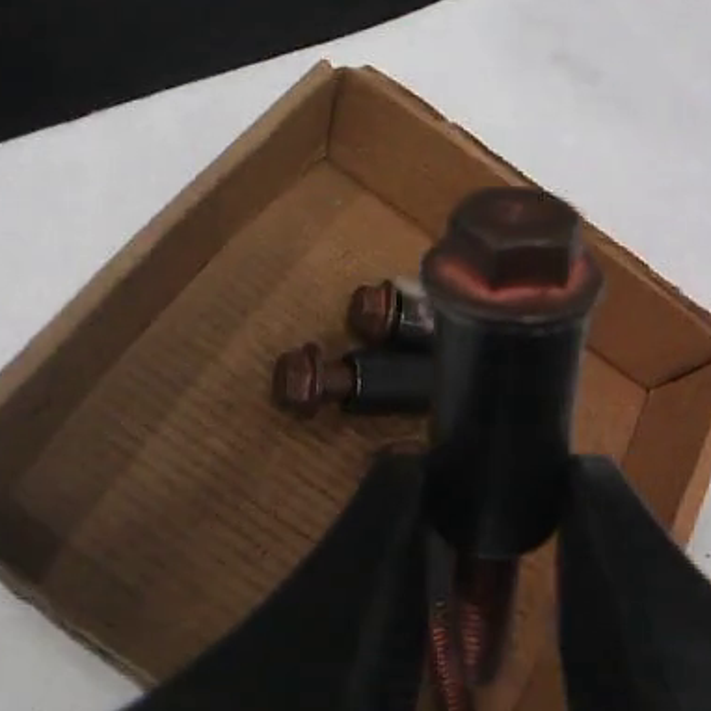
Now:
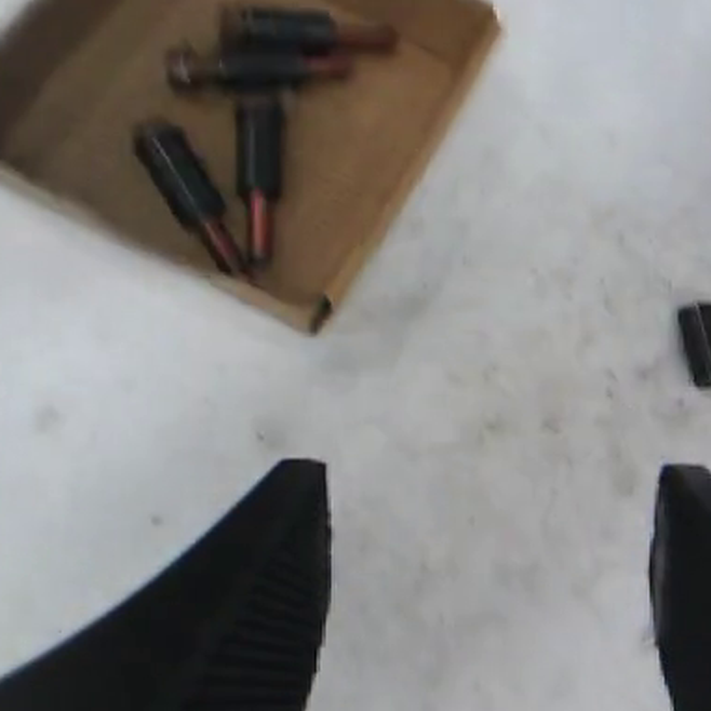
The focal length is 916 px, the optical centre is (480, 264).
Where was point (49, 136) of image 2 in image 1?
[82, 480]
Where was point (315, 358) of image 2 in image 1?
out of view
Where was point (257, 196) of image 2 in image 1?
hidden
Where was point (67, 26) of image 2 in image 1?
[141, 308]
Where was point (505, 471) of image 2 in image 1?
out of view
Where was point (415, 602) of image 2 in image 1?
out of view
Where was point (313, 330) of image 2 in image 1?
out of view
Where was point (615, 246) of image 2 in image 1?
out of view
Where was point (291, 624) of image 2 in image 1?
on the gripper
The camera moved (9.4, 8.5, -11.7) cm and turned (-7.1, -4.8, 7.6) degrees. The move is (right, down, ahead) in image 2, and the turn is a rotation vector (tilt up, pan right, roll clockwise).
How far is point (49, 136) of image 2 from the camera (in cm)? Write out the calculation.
Match in image 1: (82, 480)
Lens distortion: small
Corrected for the turn = (82, 480) rotated by (7.1, 4.8, -7.6) degrees = (201, 401)
Parallax in y = 401 - 136 = 265 px
Pixels from centre = 401 - 264 = 137 px
Depth = (focal length × move down - pixels from centre × move ahead) / parallax = (916 × 8.5 - 137 × (-11.7)) / 265 = (7786 - (-1602.9)) / 265 = 9388.9 / 265 = 35.4 cm
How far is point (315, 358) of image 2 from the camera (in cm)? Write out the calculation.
Match in image 1: out of view, so can't triangulate
Depth ≈ 34.7 cm
